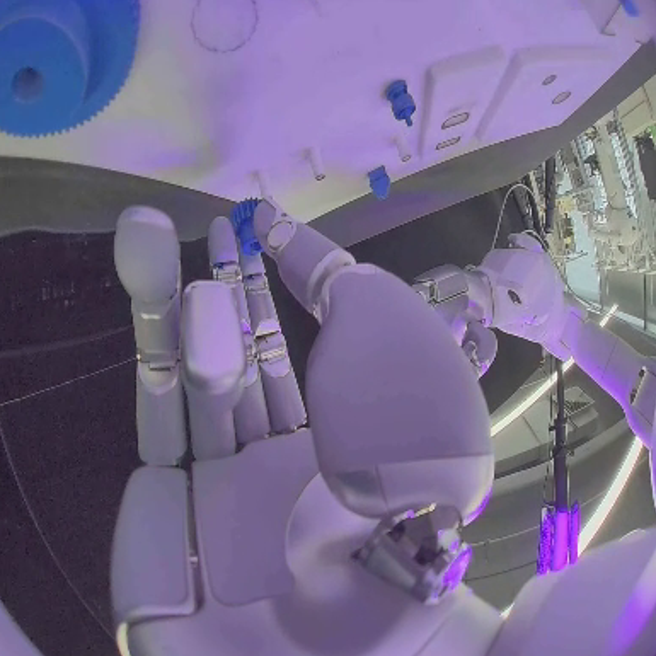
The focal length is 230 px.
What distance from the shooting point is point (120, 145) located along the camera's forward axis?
6.4 centimetres

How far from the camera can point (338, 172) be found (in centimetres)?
19.4

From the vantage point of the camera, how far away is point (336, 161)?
0.557 feet

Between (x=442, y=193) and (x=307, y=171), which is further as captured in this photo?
(x=442, y=193)

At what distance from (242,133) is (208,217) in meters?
0.11

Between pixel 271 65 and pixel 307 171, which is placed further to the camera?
pixel 307 171

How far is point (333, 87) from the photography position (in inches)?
3.57

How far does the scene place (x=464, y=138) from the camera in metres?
0.16

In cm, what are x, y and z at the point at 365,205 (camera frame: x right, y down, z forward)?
(5.9, -14.9, 32.9)

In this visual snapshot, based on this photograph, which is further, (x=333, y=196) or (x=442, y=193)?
(x=442, y=193)

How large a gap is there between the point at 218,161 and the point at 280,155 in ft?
0.14

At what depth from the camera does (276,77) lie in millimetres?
74

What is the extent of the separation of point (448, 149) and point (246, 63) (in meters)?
0.20

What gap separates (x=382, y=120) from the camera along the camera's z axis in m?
0.13

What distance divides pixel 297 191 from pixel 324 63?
0.13m

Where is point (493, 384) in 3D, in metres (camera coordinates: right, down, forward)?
(0.999, 0.293, 1.188)

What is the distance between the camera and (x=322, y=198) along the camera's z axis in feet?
0.80
